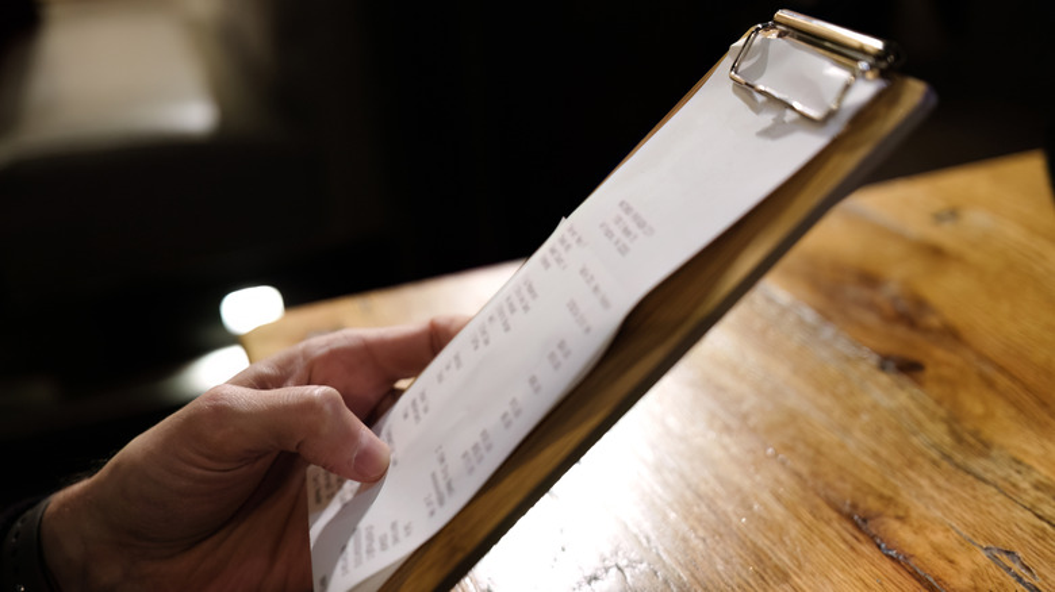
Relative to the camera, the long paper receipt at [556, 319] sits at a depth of 35.1 centimetres.
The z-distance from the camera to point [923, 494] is 42.2 centimetres.
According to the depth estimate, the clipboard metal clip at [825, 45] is 34.0 centimetres from the camera.
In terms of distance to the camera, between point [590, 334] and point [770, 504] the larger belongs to point [770, 504].
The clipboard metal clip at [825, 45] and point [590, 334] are 10.3 centimetres apart.
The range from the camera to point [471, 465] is 34.8 centimetres.
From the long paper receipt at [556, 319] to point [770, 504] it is 11.8 centimetres.
